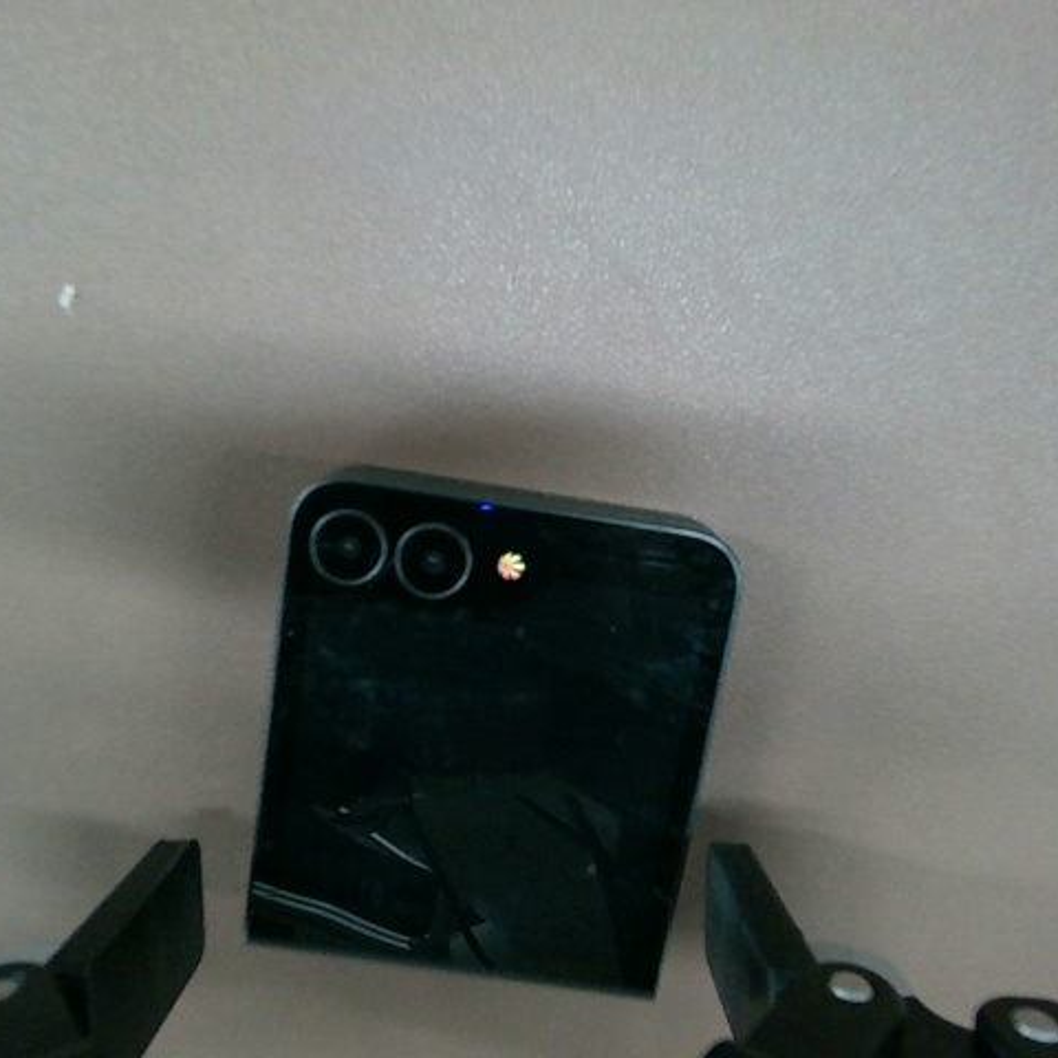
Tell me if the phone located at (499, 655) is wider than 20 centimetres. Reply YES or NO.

NO.

